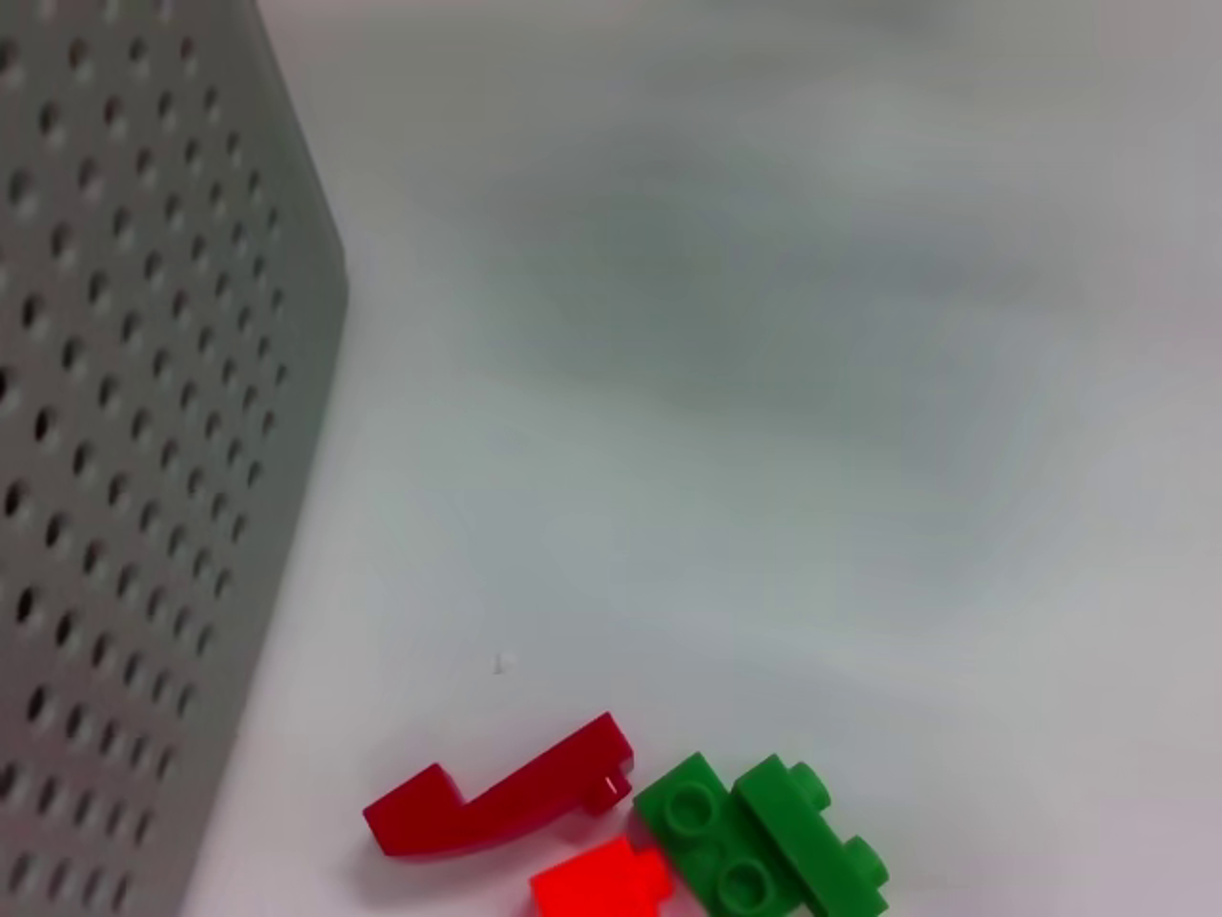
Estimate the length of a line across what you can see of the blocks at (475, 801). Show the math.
Real span ≈ 4.8 cm
Edge pixels: (372, 833), (632, 755)
Apparent span = √((632 - 372)² + (833 - 755)²) = 271 px
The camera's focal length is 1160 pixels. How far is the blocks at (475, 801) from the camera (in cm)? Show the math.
Depth = focal length × real span / apparent span = 1160 × 4.8 / 271 = 20.5 cm
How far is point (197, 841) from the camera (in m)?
0.210
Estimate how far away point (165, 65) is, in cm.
16.5
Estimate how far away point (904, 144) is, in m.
0.278
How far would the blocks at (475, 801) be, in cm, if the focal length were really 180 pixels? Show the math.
Depth = focal length × real span / apparent span = 180 × 4.8 / 271 = 3.2 cm
